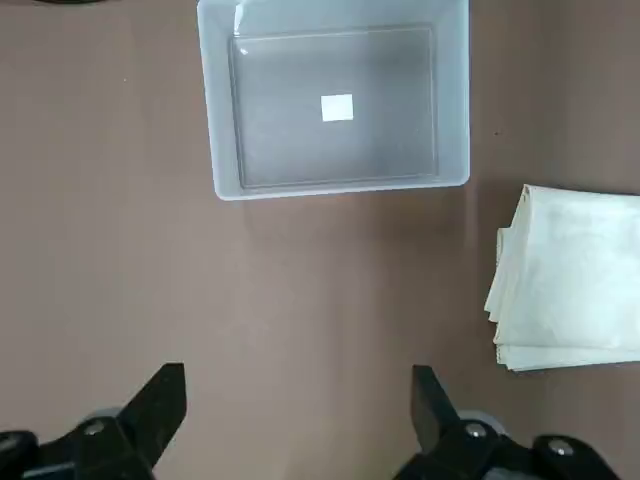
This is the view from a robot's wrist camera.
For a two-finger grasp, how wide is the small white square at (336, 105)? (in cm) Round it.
4 centimeters

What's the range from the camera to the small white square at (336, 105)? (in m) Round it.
0.57 meters

